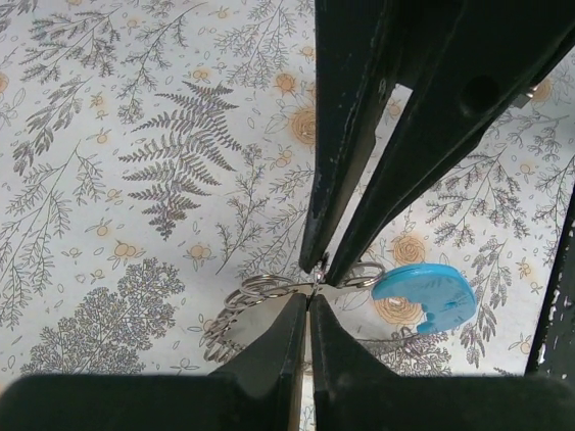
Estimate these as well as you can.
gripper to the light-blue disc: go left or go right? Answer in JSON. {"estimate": "right"}
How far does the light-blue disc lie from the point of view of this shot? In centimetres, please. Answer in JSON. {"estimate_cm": 17.4}
